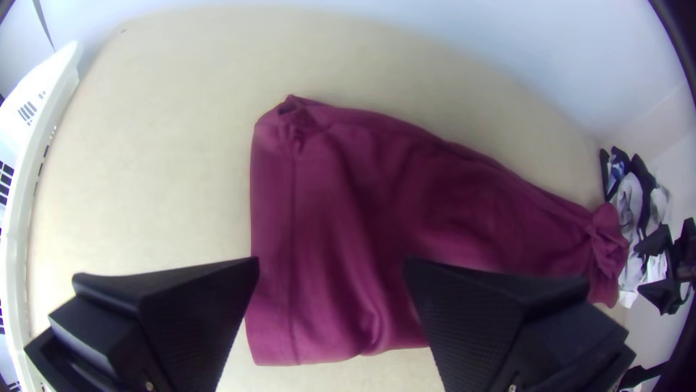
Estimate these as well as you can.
For this image, determine the depth of pixel <175, 273>. Answer in metres. Round it. 0.06
Guess how far pixel <399, 360> is from the lens. Answer in metres. Round it. 0.14
how much further is pixel <510, 176> than pixel <205, 353> from the cam
Answer in metres. Round it. 0.13
Judging by depth only, is pixel <383, 30> nearer to the viewer than pixel <297, 147>? no
